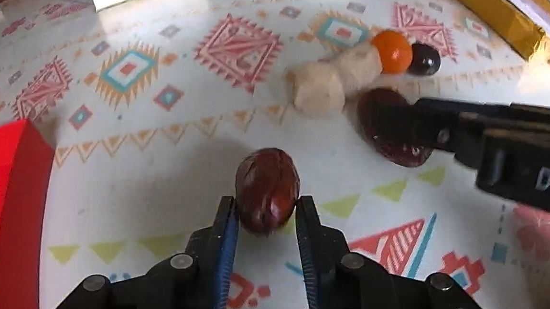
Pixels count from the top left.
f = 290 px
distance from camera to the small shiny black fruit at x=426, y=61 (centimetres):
19
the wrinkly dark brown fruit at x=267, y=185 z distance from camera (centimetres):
11
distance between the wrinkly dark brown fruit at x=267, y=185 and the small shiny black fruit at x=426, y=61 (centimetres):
16
